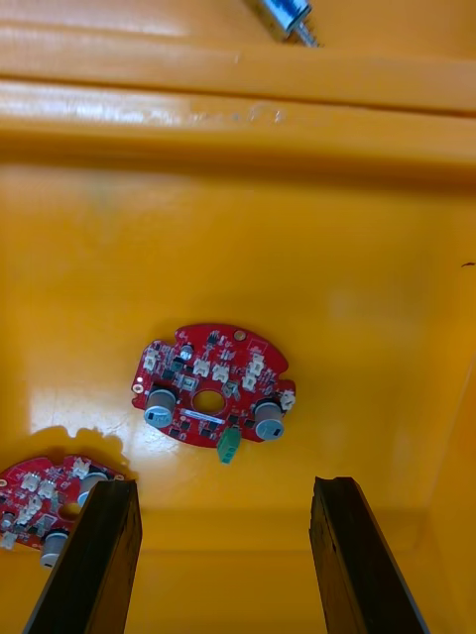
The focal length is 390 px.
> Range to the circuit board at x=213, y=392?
22.9 cm
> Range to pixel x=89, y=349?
22.2 cm
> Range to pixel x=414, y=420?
25.1 cm
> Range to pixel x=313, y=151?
13.5 cm
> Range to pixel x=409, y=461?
26.2 cm
